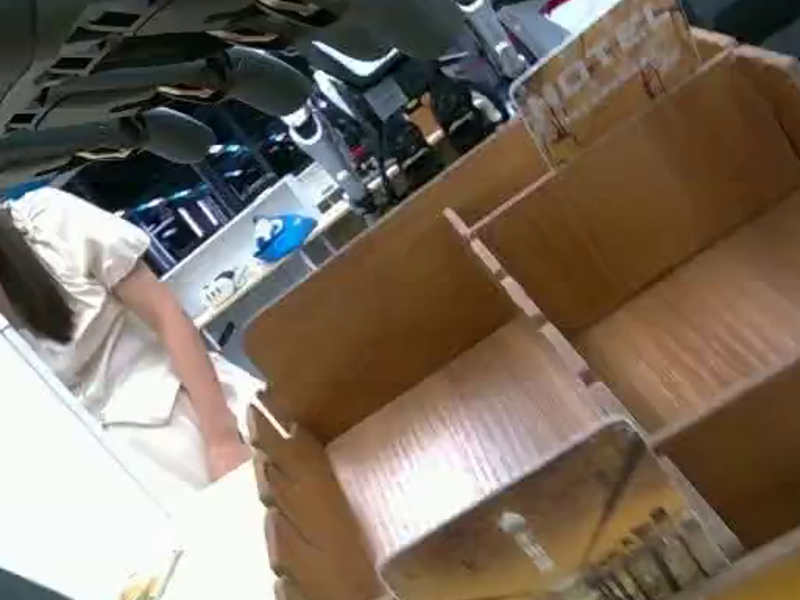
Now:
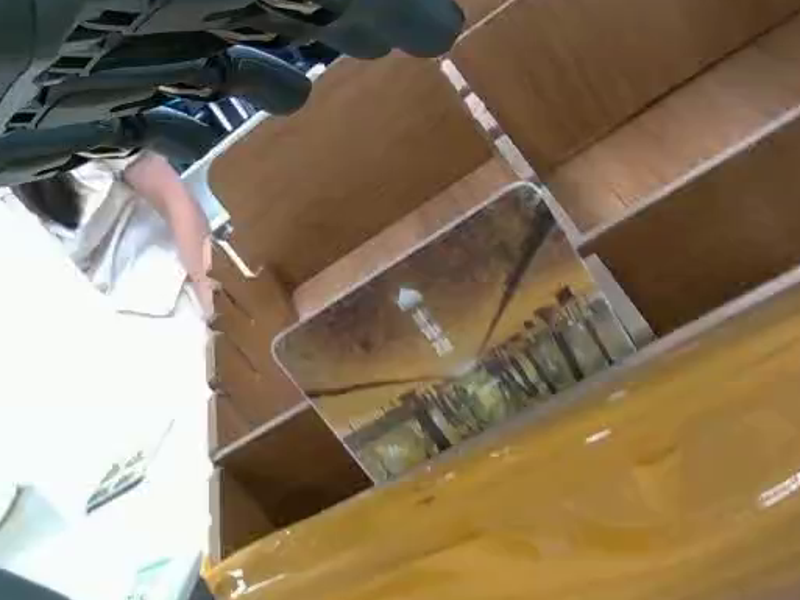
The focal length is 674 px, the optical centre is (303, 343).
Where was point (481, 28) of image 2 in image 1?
[506, 211]
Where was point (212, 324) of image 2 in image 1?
[266, 500]
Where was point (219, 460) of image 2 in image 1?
out of view
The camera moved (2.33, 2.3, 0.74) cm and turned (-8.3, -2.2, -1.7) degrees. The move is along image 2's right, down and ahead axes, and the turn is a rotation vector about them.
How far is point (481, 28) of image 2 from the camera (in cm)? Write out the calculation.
In image 1: (506, 211)
Lens distortion: small
Corrected for the turn = (506, 211) rotated by (8.3, 2.2, 1.7) degrees = (549, 110)
Parallax in y = 110 − 28 = 82 px
Pixels from centre = 110 − 343 = -233 px
Depth = (focal length × move down − pixels from centre × move ahead) ÷ parallax = (674 × 2.3 − (-233) × 0.74) ÷ 82 = (1550.2 − (-172.42)) ÷ 82 = 1722.62 ÷ 82 = 21.0 cm
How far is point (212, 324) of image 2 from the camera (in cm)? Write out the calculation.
In image 1: (266, 500)
Lens distortion: small
Corrected for the turn = (266, 500) rotated by (8.3, 2.2, 1.7) degrees = (289, 399)
Parallax in x = 289 − 212 = 77 px
Pixels from centre = 289 − 303 = -14 px
Depth = (focal length × move right − pixels from centre × move ahead) ÷ parallax = (674 × 2.33 − (-14) × 0.74) ÷ 77 = (1570.42 − (-10.36)) ÷ 77 = 1580.78 ÷ 77 = 20.5 cm
